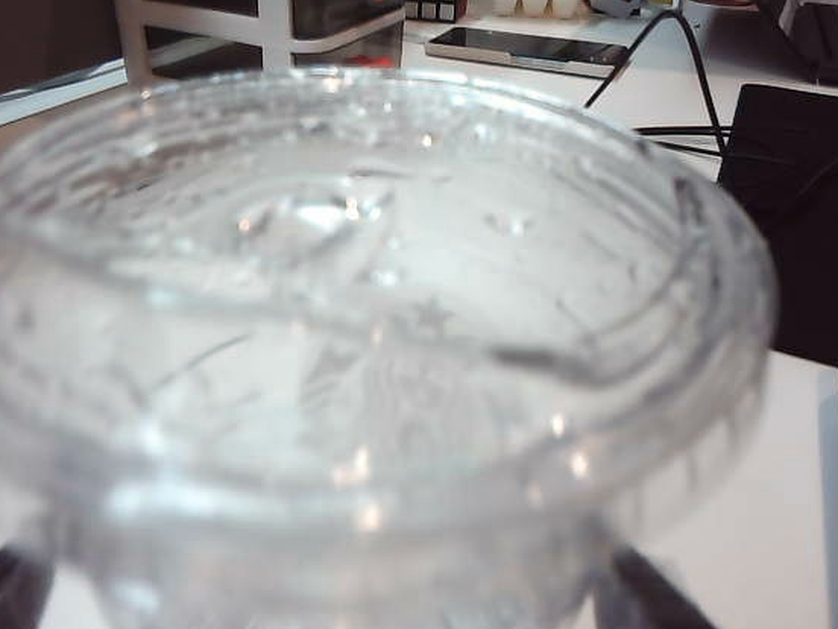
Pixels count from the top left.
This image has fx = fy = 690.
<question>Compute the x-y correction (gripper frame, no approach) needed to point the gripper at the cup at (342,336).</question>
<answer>left by 0.3 in / down by 2.8 in</answer>
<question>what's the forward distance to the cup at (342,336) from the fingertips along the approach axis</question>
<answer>about 6.2 in</answer>
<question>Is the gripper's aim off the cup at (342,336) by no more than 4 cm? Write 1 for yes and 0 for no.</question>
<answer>0</answer>
